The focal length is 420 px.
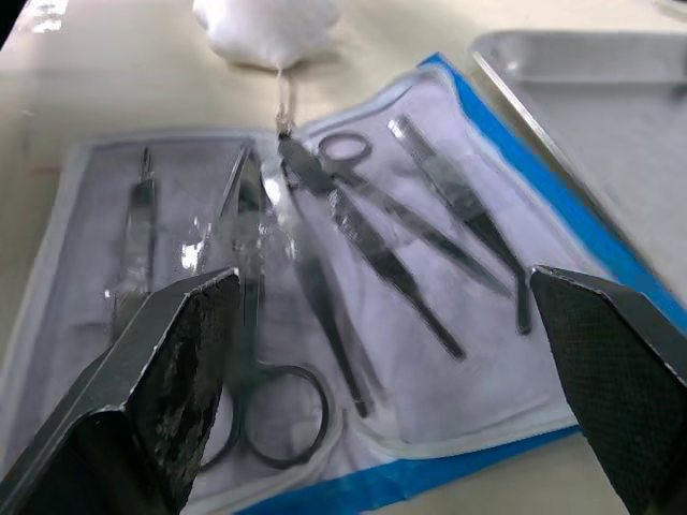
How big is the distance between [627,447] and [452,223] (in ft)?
0.312

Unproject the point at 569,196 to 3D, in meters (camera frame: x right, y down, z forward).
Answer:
(0.093, -0.024, 0.172)

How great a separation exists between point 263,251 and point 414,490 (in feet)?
0.272

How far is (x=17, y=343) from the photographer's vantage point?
11.4cm

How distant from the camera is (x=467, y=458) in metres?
0.100

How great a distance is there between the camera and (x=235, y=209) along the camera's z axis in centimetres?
15.4

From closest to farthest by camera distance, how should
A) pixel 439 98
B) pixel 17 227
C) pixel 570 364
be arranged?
pixel 570 364
pixel 17 227
pixel 439 98

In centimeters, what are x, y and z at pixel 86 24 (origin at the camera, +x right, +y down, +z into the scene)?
(-17.7, -15.9, 28.7)

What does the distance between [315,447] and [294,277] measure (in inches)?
2.03

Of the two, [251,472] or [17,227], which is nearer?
[251,472]

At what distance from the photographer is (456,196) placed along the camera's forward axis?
0.164 m

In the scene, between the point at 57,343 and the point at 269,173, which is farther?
the point at 269,173

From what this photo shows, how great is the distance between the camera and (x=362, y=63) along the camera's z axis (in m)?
0.259

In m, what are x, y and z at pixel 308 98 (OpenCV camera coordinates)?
(-0.019, -0.083, 0.223)

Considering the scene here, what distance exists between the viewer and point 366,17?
1.053ft

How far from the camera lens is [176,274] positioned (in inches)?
5.22

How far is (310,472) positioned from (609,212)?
0.489 feet

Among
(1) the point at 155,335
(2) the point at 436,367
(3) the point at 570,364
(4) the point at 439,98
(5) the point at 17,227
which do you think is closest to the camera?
(1) the point at 155,335

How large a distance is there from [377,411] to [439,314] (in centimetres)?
3.5

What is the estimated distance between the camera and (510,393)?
0.108m

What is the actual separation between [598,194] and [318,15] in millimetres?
197

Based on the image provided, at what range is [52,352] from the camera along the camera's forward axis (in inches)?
4.44
